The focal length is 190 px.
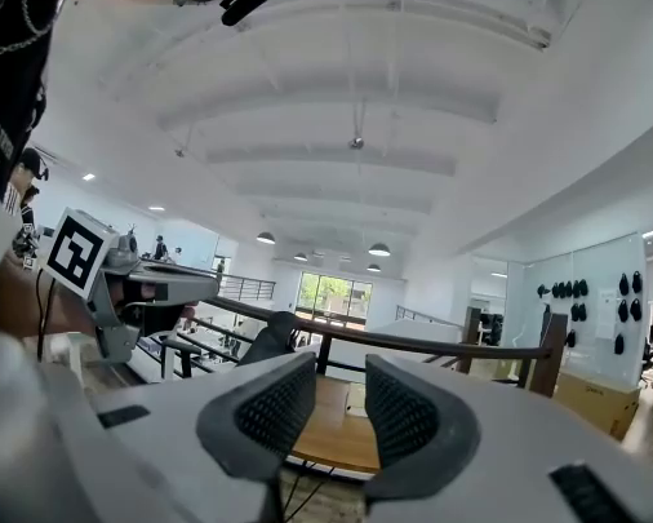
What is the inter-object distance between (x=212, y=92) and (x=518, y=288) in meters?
6.354

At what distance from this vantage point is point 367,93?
190.4 cm

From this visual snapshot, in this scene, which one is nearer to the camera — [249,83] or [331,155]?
[249,83]

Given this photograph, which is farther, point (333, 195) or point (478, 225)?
point (333, 195)

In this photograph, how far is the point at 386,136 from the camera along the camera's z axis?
2.668 m

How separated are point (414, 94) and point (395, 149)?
3.809 feet

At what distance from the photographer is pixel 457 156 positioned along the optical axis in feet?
8.618

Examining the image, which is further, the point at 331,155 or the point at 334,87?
the point at 331,155

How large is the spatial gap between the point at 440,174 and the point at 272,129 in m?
3.168

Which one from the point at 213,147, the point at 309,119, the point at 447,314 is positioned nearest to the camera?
the point at 309,119

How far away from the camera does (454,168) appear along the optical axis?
9.499 feet

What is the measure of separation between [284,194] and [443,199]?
3737 mm

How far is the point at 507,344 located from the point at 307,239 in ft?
18.895

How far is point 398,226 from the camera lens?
5.391m

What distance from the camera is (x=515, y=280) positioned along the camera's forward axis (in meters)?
2.883

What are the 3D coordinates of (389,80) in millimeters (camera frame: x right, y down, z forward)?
(692, -2112, 1695)

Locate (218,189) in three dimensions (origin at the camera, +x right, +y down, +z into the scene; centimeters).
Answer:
(-303.9, -198.9, 494.8)

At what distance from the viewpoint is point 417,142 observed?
2623 mm

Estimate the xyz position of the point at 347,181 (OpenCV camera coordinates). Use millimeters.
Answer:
(460, -1784, 4122)

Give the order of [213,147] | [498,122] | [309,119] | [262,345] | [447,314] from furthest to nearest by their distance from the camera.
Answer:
[213,147] > [447,314] > [309,119] > [498,122] > [262,345]

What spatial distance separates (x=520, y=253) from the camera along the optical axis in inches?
110.83

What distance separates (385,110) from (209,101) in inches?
105.70

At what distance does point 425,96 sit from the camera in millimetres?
1736
